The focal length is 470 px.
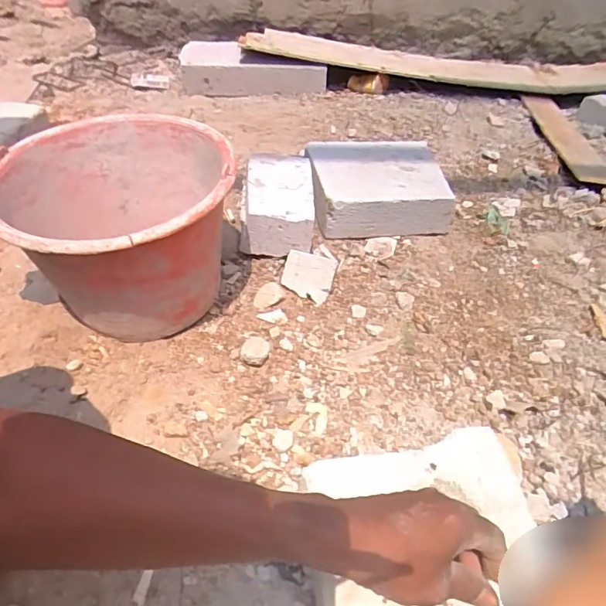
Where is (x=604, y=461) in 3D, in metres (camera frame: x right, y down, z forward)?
(0.344, 0.181, 0.538)

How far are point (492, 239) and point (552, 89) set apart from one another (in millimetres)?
627

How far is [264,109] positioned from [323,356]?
753 millimetres

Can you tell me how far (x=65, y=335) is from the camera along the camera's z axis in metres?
0.620

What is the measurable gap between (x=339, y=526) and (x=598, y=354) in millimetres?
507

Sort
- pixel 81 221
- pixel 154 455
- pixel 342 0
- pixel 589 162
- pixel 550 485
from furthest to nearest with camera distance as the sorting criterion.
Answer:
pixel 342 0, pixel 589 162, pixel 81 221, pixel 550 485, pixel 154 455

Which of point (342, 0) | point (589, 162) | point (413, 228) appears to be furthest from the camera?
point (342, 0)

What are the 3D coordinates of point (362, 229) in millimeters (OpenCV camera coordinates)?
(99, -120, 776)

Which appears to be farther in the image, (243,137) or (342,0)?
(342,0)

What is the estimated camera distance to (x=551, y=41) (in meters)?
1.246

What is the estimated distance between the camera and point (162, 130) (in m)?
0.633

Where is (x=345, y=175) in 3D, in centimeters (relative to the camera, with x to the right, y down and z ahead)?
(7.0, -21.1, 78.1)

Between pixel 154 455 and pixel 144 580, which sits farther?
pixel 144 580

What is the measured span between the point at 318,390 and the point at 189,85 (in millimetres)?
938

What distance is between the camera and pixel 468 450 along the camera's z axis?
0.461 meters

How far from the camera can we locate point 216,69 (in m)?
1.138

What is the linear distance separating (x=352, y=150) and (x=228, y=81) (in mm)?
487

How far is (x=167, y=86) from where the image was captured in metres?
1.207

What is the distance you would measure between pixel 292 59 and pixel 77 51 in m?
0.669

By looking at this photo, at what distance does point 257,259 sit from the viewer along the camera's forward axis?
0.728 meters

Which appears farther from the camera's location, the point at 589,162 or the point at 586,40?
the point at 586,40

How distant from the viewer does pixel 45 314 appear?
2.110 feet

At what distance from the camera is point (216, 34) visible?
1.289 m
